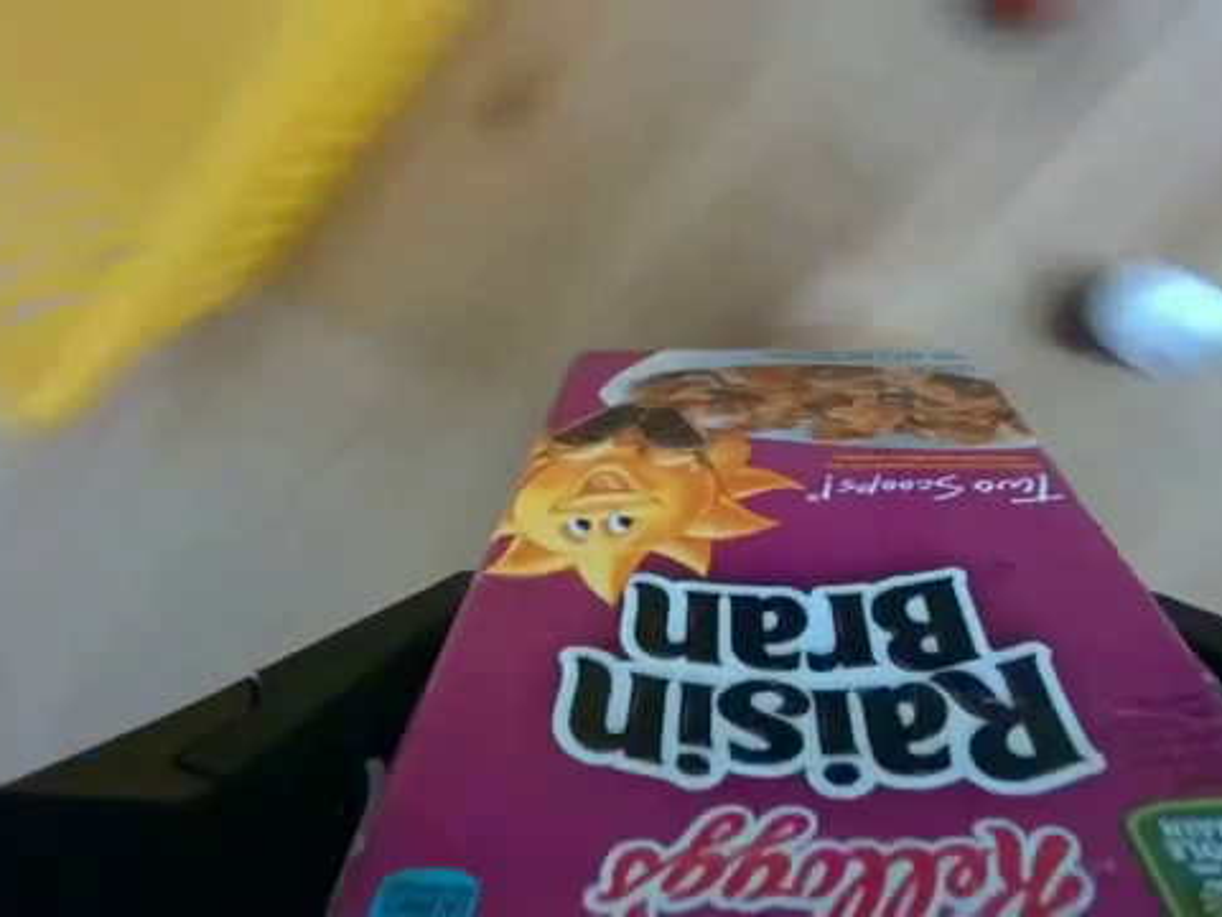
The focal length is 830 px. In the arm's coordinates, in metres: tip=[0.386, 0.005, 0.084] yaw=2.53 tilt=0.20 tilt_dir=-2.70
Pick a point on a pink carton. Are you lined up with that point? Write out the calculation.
Pink carton: pixel (821, 689)
Going straight down, the gripper lands at: (793, 610)
Gap right in the image ≈ -0.003 m
Gap up in the image ≈ 0.005 m, after correcting for the viewing angle (in raw pixels, the point is below the landing spot)
Image right, in the arm's axes = (cos(yaw), sin(yaw)) = (cos(2.53), sin(2.53)) = (-0.819, 0.574)
Image up, in the arm's axes = (-sin(yaw), cos(yaw)) = (-0.574, -0.819)
Move = gap right × image right + gap up × image up = -0.003 × (-0.819, 0.574) + 0.005 × (-0.574, -0.819) = (0.000, -0.006) m
Goal = tip + move = (0.386, 0.005) + (0.000, -0.006) = (0.386, -0.001) m
Distance to move = √(0.000² + (-0.006)²) = 0.006 m
Lined up (within 0.02 m)? 0.006 < 0.02, so yes
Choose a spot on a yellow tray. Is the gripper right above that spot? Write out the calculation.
Yellow tray: pixel (131, 131)
Going straight down, the gripper lands at: (793, 610)
Gap right in the image ≈ -0.114 m
Gap up in the image ≈ 0.074 m
Image right, in the arm's axes = (cos(yaw), sin(yaw)) = (cos(2.53), sin(2.53)) = (-0.819, 0.574)
Image up, in the arm's axes = (-sin(yaw), cos(yaw)) = (-0.574, -0.819)
Move = gap right × image right + gap up × image up = -0.114 × (-0.819, 0.574) + 0.074 × (-0.574, -0.819) = (0.051, -0.126) m
Goal = tip + move = (0.386, 0.005) + (0.051, -0.126) = (0.437, -0.121) m
Distance to move = √(0.051² + (-0.126)²) = 0.136 m
Lined up (within 0.02 m)? 0.136 ≥ 0.02, so no
